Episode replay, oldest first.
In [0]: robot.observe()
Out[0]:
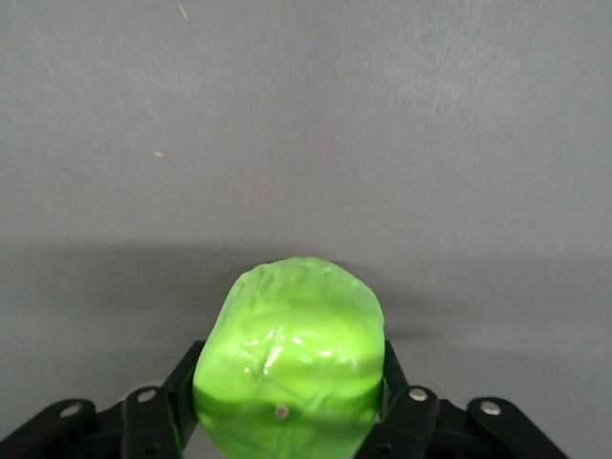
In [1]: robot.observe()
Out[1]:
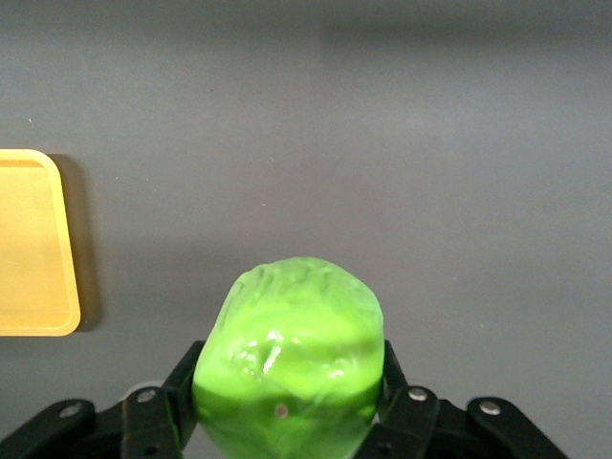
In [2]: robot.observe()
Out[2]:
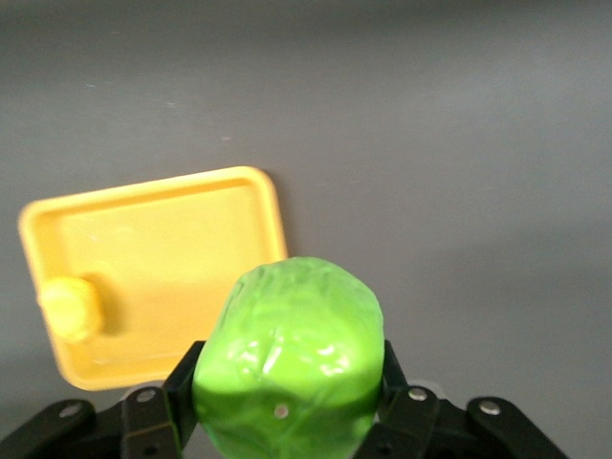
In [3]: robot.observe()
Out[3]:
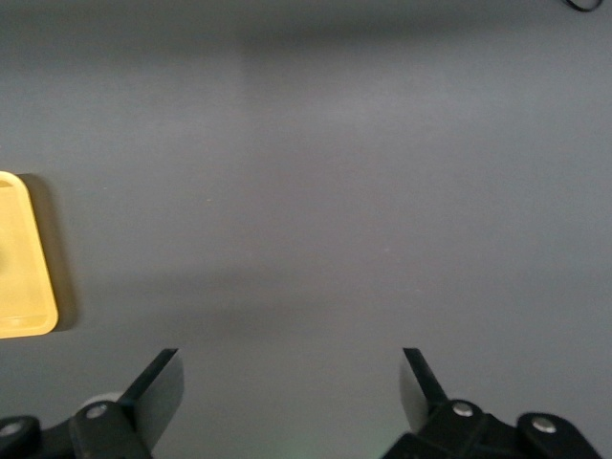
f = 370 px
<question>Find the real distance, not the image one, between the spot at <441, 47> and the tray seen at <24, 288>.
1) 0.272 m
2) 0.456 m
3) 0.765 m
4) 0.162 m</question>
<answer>3) 0.765 m</answer>
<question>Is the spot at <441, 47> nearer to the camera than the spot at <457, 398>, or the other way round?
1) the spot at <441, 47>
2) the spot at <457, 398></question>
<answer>1) the spot at <441, 47></answer>
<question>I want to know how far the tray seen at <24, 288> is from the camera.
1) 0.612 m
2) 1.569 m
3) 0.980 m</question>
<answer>1) 0.612 m</answer>
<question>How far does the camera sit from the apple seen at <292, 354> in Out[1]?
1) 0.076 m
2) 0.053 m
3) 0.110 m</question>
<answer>3) 0.110 m</answer>
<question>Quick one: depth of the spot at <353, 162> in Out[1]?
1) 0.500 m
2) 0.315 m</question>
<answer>1) 0.500 m</answer>
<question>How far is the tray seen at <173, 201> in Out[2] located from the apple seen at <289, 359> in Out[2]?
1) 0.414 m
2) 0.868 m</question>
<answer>1) 0.414 m</answer>
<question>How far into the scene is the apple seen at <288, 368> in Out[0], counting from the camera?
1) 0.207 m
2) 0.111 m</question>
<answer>2) 0.111 m</answer>
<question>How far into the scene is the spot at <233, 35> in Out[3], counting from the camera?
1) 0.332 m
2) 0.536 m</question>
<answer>2) 0.536 m</answer>
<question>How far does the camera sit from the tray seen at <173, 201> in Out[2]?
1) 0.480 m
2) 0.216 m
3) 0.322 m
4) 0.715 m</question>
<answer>1) 0.480 m</answer>
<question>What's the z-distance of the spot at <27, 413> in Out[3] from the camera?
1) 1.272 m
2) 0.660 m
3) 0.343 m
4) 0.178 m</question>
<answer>2) 0.660 m</answer>
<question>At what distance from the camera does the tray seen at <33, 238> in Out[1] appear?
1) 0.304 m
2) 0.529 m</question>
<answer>2) 0.529 m</answer>
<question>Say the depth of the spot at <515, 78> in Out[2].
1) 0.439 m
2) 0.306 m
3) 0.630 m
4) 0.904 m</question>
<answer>1) 0.439 m</answer>
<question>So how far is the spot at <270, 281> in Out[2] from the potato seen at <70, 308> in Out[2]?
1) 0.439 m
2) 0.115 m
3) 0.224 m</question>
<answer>1) 0.439 m</answer>
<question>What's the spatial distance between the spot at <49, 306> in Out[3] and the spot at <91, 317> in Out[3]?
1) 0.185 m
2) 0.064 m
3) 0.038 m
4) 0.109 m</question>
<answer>2) 0.064 m</answer>
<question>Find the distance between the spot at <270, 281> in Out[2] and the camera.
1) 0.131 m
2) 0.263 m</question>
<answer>1) 0.131 m</answer>
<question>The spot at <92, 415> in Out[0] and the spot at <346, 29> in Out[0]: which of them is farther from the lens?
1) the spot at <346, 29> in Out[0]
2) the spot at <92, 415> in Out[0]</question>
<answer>1) the spot at <346, 29> in Out[0]</answer>
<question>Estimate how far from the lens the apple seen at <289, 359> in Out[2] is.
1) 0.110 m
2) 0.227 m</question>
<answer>1) 0.110 m</answer>
